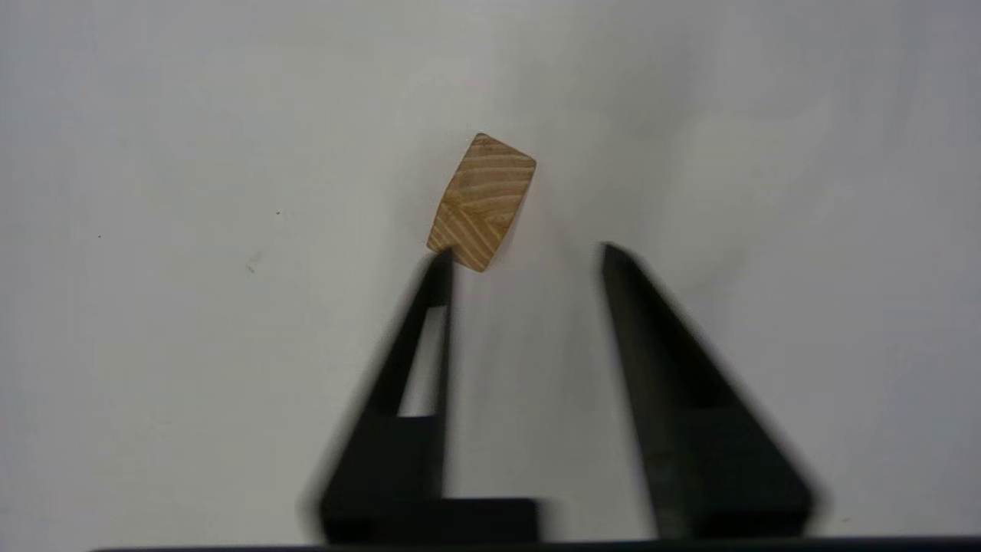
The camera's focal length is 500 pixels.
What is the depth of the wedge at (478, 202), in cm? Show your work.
True size: about 2.6 cm
Opposite edges: (446, 186), (514, 220)
Size in pixels = sqrt((514 - 446)^2 + (220 - 186)^2) = 76 px
Distance = focal length * true size / size in pixels = 500 * 2.6 / 76 = 17.1 cm
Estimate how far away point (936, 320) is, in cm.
19.3
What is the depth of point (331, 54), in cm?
17.6
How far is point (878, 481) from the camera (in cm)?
21.4
